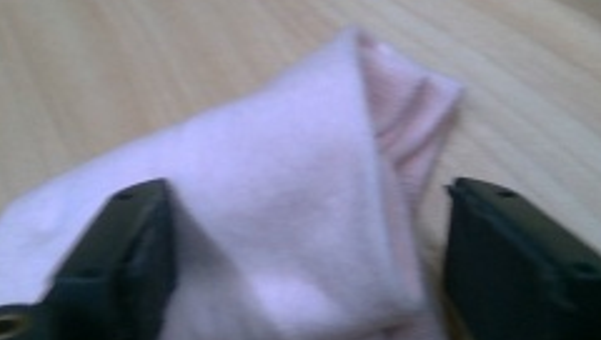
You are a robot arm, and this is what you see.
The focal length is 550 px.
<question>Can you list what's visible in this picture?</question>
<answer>A pale pinkish folded cloth, a light wood-look surface and two dark gripper fingers.</answer>
<question>What is the distance between the camera and the cloth seen at (296, 171) in inches?</question>
<answer>4.0 inches</answer>
<question>depth check: the surface at (299, 278) vs the surface at (174, 93), which is farther</question>
<answer>the surface at (174, 93)</answer>
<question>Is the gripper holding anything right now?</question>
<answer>It doesn't seem to be gripping anything, as its fingers are open on either side of part of the cloth, though the left one may be touching it.</answer>
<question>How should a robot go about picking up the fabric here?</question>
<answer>Pinch a raised fold gently and lift slowly so it doesn't slip out.</answer>
<question>Is the surface at (103, 26) more remote from the camera than the surface at (33, 238)? (yes/no)</question>
<answer>yes</answer>
<question>Give me the range from the camera to the surface at (329, 191). Give it in inches.</question>
<answer>3.7 inches</answer>
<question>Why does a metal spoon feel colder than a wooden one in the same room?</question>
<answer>Metal conducts heat away from your hand faster than wood does.</answer>
